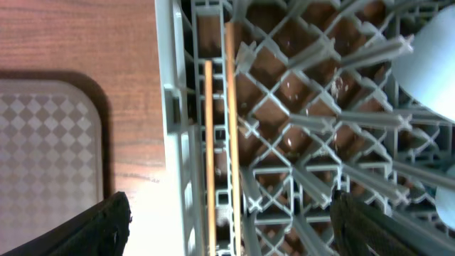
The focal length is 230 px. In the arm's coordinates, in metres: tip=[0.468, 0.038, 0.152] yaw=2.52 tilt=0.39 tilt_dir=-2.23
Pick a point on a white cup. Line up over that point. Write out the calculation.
White cup: at (422, 68)
Spot straight below the gripper: (224, 154)
Gap right in the image ≈ 0.148 m
Gap up in the image ≈ 0.077 m
Image right, in the arm's axes = (cos(yaw), sin(yaw)) = (cos(2.52), sin(2.52)) = (-0.813, 0.582)
Image up, in the arm's axes = (-sin(yaw), cos(yaw)) = (-0.582, -0.813)
Move = gap right × image right + gap up × image up = 0.148 × (-0.813, 0.582) + 0.077 × (-0.582, -0.813) = (-0.165, 0.024) m
Target = tip + move = (0.468, 0.038) + (-0.165, 0.024) = (0.303, 0.062) m
Length of the move = √((-0.165)² + 0.024²) = 0.167 m
Lined up before the move (within 0.02 m)? 0.167 ≥ 0.02, so no
